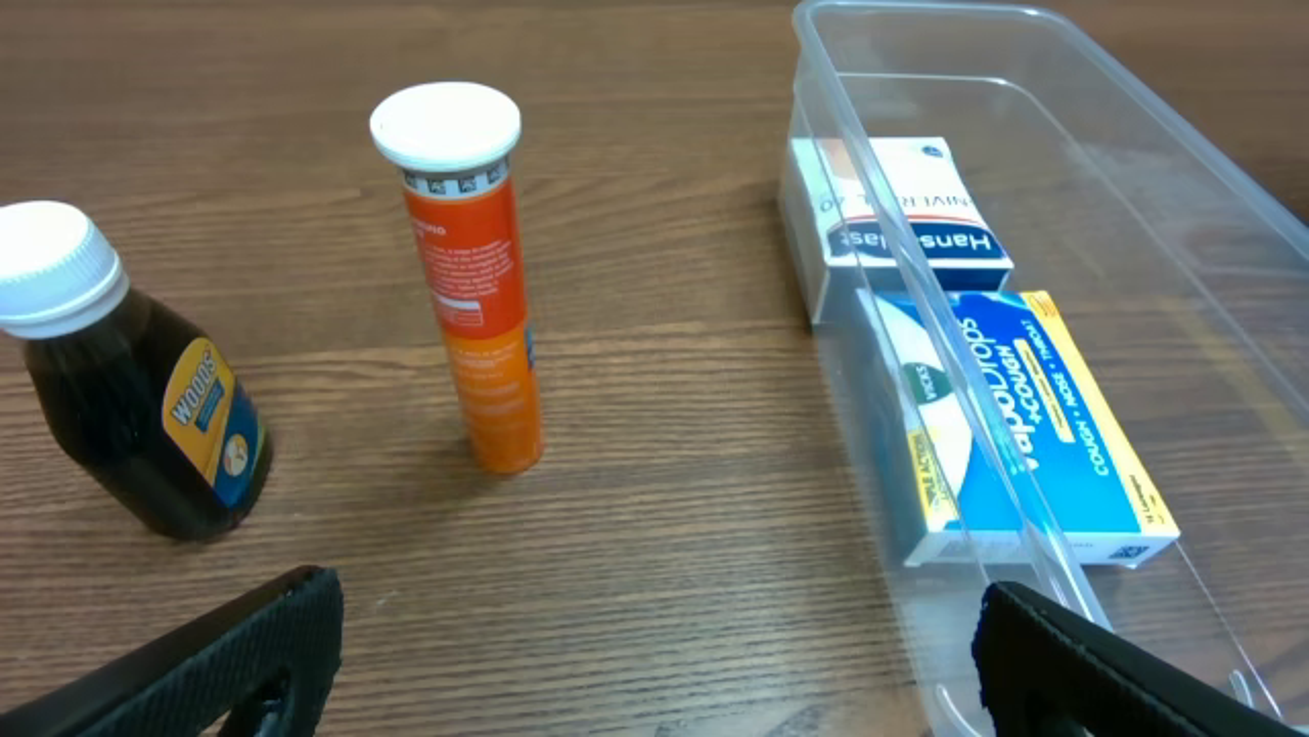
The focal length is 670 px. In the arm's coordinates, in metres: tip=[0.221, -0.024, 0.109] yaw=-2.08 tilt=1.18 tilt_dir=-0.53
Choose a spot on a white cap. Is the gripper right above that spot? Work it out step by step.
White cap: pixel (62, 267)
Where the gripper would land: below the picture
Offset right in the picture ≈ -0.140 m
Offset up in the picture ≈ 0.083 m
Picture right, in the arm's axes = (cos(yaw), sin(yaw)) = (cos(-2.08), sin(-2.08)) = (-0.487, -0.873)
Picture up, in the arm's axes = (-sin(yaw), cos(yaw)) = (0.873, -0.487)
Move = offset right · picture right + offset up · picture up = -0.140 · (-0.487, -0.873) + 0.083 · (0.873, -0.487) = (0.141, 0.082) m
Goal = tip + move = (0.221, -0.024) + (0.141, 0.082) = (0.362, 0.058) m
Length of the move = √(0.141² + 0.082²) = 0.163 m
Lined up (within 0.02 m)? 0.163 ≥ 0.02, so no
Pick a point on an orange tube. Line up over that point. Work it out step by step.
Orange tube: pixel (442, 123)
Where the gripper would land: below the picture
Offset right in the picture ≈ -0.051 m
Offset up in the picture ≈ 0.107 m
Picture right, in the arm's axes = (cos(yaw), sin(yaw)) = (cos(-2.08), sin(-2.08)) = (-0.487, -0.873)
Picture up, in the arm's axes = (-sin(yaw), cos(yaw)) = (0.873, -0.487)
Move = offset right · picture right + offset up · picture up = -0.051 · (-0.487, -0.873) + 0.107 · (0.873, -0.487) = (0.118, -0.008) m
Goal = tip + move = (0.221, -0.024) + (0.118, -0.008) = (0.339, -0.032) m
Length of the move = √(0.118² + (-0.008)²) = 0.118 m
Lined up before moving (within 0.02 m)? 0.118 ≥ 0.02, so no
